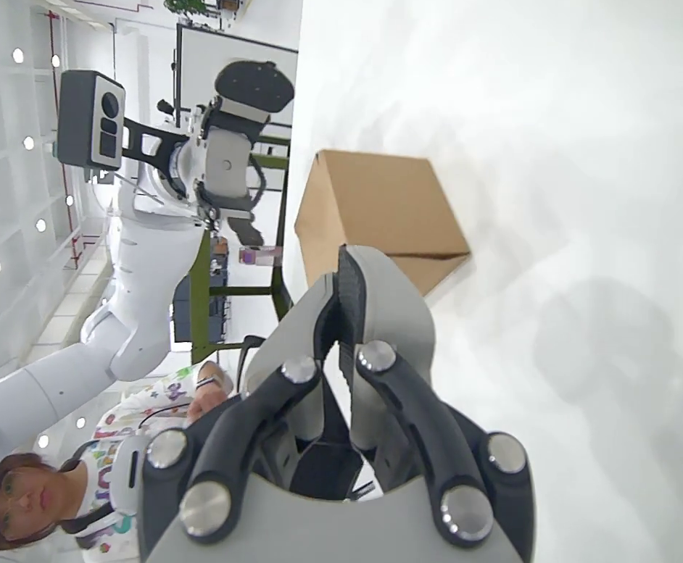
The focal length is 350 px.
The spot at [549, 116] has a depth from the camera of 15.0 cm.
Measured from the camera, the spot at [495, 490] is 6.4 cm away.
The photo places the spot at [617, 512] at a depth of 13.1 cm.
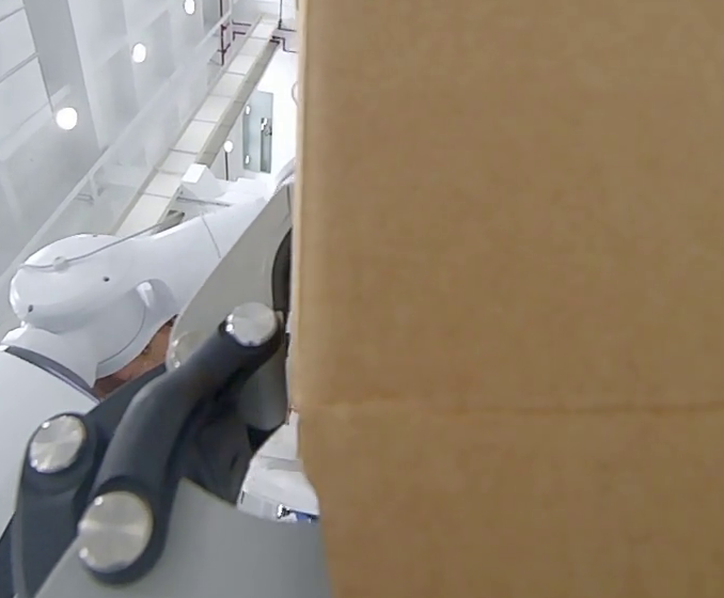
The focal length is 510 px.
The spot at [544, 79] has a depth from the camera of 7.1 cm.
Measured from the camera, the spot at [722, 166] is 6.8 cm away.
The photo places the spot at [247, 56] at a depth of 598.3 cm.
